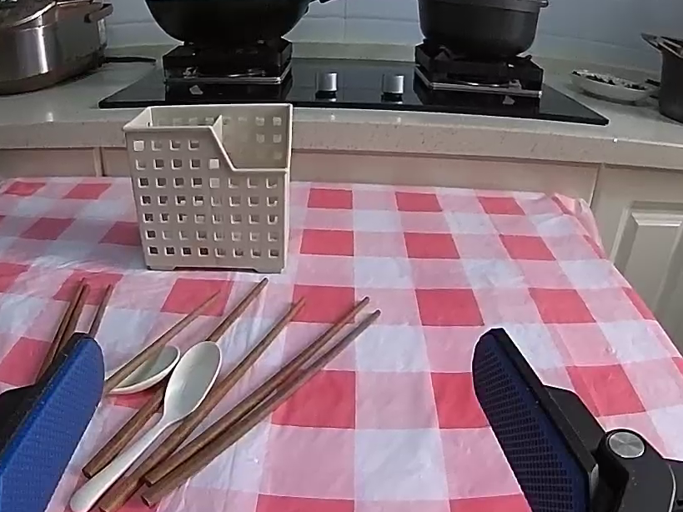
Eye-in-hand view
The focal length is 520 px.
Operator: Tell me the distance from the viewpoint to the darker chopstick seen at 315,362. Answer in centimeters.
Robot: That's 37.7 cm.
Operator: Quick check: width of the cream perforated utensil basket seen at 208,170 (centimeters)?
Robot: Roughly 14.5 cm.
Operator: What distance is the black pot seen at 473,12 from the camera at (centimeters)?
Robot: The camera is 78.5 cm from the black pot seen at 473,12.
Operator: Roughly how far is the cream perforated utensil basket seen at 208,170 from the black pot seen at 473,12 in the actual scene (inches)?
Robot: My estimate is 22.9 in.
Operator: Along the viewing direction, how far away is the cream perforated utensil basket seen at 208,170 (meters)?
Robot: That's 0.457 m.
